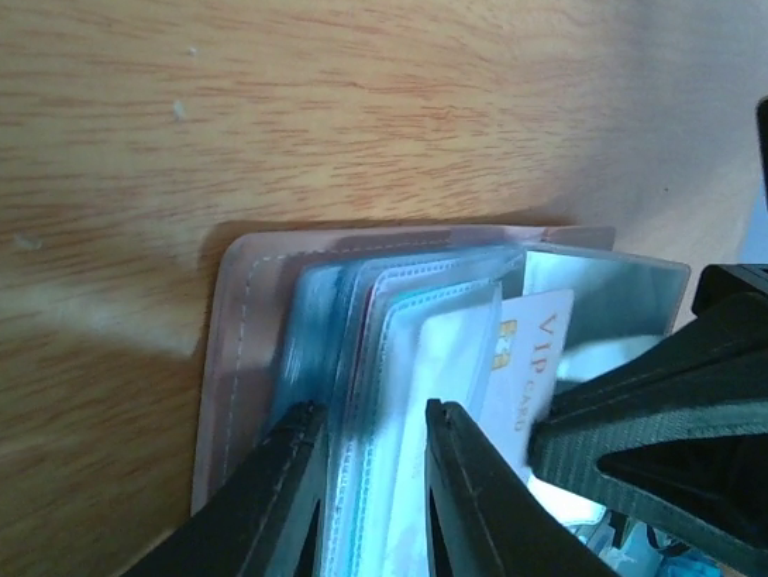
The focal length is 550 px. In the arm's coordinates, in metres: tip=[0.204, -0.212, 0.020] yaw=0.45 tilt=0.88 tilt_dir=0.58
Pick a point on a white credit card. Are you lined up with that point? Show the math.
White credit card: at (534, 319)
Spot straight below the gripper: (369, 429)
Gap right in the image: about 0.052 m
Gap up in the image: about 0.003 m
Image right, in the arm's axes = (cos(yaw), sin(yaw)) = (cos(0.45), sin(0.45)) = (0.900, 0.435)
Image up, in the arm's axes = (-sin(yaw), cos(yaw)) = (-0.435, 0.900)
Move = gap right * image right + gap up * image up = 0.052 * (0.900, 0.435) + 0.003 * (-0.435, 0.900) = (0.045, 0.025) m
Goal = tip + move = (0.204, -0.212) + (0.045, 0.025) = (0.249, -0.187) m
Length of the move = sqrt(0.045^2 + 0.025^2) = 0.051 m
Lined up (within 0.02 m)? 0.051 >= 0.02, so no
